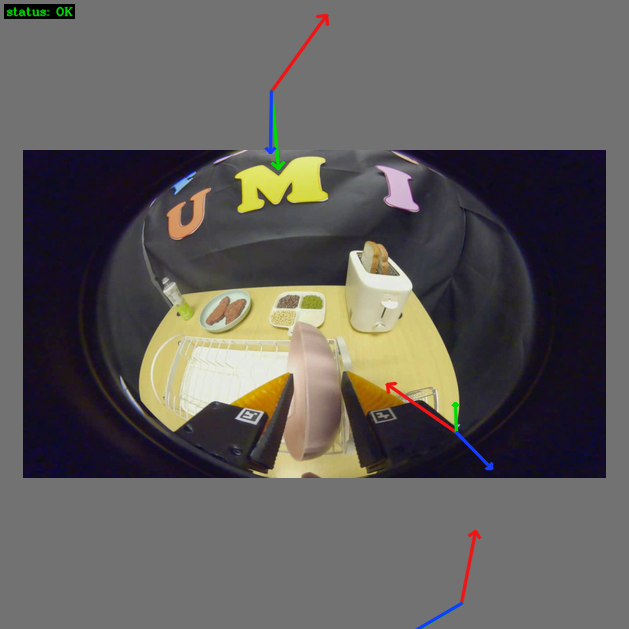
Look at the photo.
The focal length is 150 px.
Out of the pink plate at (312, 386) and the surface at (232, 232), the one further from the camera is the surface at (232, 232).
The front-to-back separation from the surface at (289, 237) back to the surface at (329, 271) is 128 mm.
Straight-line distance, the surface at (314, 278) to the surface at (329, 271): 73 mm.
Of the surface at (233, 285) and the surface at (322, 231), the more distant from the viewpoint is the surface at (233, 285).
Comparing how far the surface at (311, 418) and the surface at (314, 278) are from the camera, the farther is the surface at (314, 278).
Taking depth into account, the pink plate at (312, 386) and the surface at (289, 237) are 560 mm apart.
